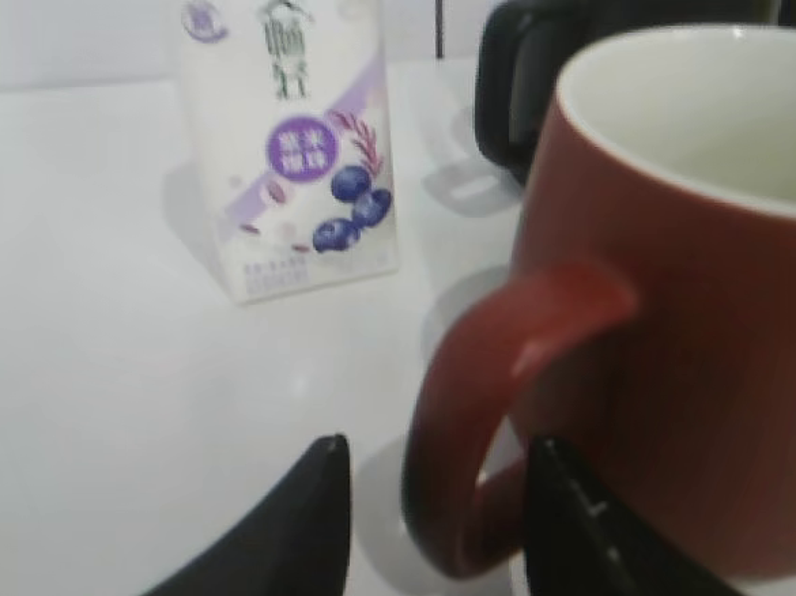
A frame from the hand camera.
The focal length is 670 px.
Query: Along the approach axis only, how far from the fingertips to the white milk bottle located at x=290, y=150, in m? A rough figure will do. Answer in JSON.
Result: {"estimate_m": 0.08}
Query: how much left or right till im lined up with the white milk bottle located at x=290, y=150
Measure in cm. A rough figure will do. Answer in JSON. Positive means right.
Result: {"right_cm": -4}
